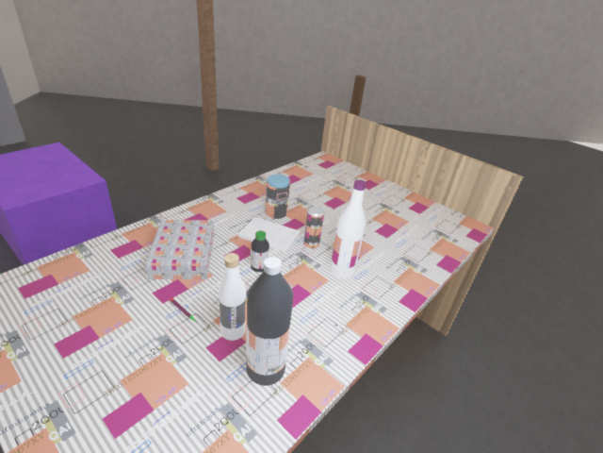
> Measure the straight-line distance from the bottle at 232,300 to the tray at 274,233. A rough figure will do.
The distance is about 46cm.
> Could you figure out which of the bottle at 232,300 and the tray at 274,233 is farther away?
That would be the tray.
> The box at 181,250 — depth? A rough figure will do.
Roughly 106cm from the viewpoint.
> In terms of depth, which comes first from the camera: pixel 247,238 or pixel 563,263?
Going with pixel 247,238.
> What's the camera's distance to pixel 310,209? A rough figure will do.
116cm.
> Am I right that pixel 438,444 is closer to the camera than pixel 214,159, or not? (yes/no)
Yes
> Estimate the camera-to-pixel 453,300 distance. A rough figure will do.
166cm.
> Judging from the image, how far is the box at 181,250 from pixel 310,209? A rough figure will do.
40cm or so.
